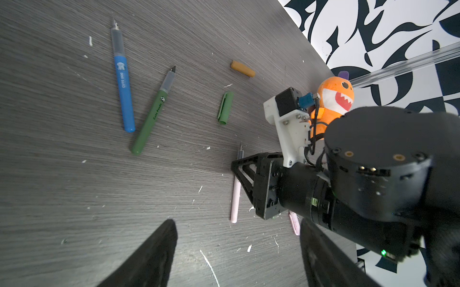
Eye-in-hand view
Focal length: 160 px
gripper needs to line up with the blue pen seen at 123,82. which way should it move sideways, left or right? left
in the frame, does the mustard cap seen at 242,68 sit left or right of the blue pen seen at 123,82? right
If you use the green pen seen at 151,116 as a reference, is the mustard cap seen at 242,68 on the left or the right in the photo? right
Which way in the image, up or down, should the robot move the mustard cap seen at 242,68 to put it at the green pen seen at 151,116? down
